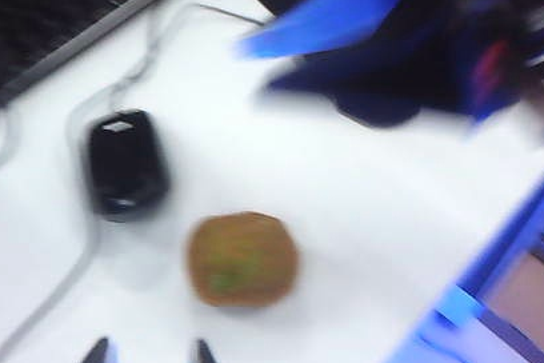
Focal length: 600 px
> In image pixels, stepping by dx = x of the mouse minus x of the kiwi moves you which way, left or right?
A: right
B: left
B: left
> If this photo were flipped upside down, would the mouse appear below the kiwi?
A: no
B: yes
B: yes
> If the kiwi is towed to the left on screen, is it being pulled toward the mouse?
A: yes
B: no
A: yes
